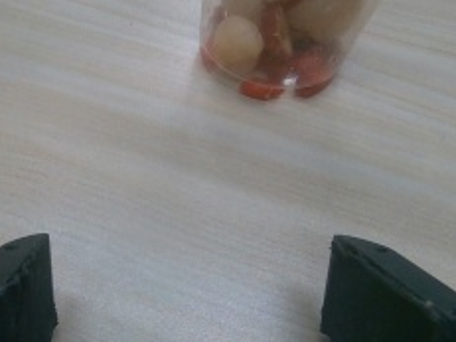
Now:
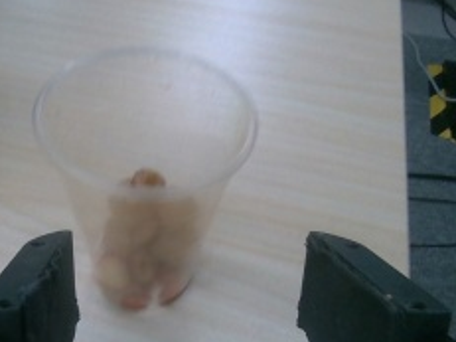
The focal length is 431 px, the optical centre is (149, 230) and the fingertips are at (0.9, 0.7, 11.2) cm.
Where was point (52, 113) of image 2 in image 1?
out of view
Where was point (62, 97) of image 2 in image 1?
out of view
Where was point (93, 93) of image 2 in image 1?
out of view
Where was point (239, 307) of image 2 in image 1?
[409, 109]
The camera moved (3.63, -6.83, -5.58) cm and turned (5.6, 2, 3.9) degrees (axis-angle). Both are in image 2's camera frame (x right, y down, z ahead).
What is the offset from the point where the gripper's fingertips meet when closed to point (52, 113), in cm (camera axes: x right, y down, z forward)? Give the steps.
Same point in image 1: out of view, so can't triangulate
Depth by eye ≈ 15.1 cm
Right of the camera = (x − centre x) × depth ÷ focal length = (52 − 149) × 15.1 ÷ 431 = -3.4 cm
Down from the camera = (y − centre y) × depth ÷ focal length = (113 − 230) × 15.1 ÷ 431 = -4.1 cm
Offset = (right, down, depth) − fingertips = (-3.4, -4.1, 15.1) − (0.9, 0.7, 11.2) = (-4.3, -4.8, 3.9) cm
Between the fingers? no
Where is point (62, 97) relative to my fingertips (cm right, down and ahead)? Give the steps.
Same point in image 1: out of view, so can't triangulate
Depth by eye ≈ 15.4 cm
Right of the camera = (x − centre x) × depth ÷ focal length = (62 − 149) × 15.4 ÷ 431 = -3.1 cm
Down from the camera = (y − centre y) × depth ÷ focal length = (97 − 230) × 15.4 ÷ 431 = -4.8 cm
Offset = (right, down, depth) − fingertips = (-3.1, -4.8, 15.4) − (0.9, 0.7, 11.2) = (-4.0, -5.5, 4.2) cm
Between the fingers? no
